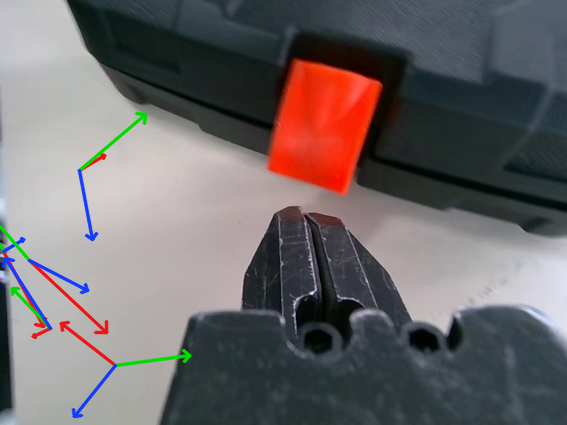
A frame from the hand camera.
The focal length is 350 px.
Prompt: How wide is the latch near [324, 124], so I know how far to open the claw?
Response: 2.9 centimetres.

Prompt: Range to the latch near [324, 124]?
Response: 10.9 centimetres.

